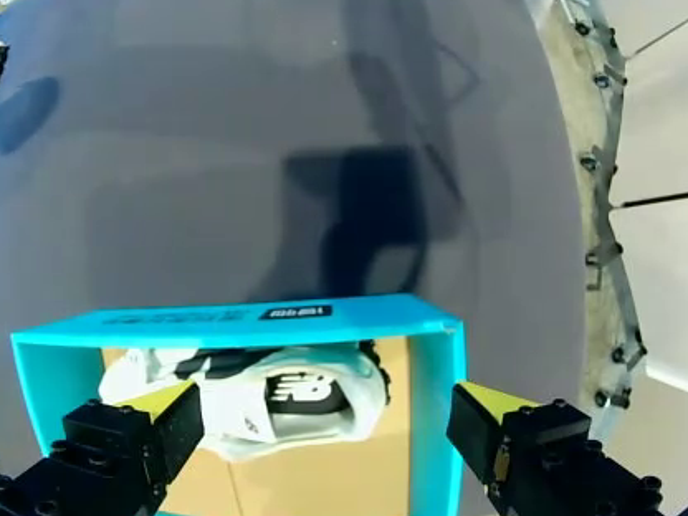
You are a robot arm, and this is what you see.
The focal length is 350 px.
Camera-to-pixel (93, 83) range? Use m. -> The z-distance from the camera to pixel (93, 83) is 0.335 metres.
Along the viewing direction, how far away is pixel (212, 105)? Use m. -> Pixel (212, 105) appears at a camera distance of 0.342 metres.
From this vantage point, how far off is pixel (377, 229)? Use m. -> The z-distance from the camera to pixel (377, 229) is 0.350 metres.
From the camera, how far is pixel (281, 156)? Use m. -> Relative to the camera, pixel (281, 156) sits at a depth of 0.346 metres.
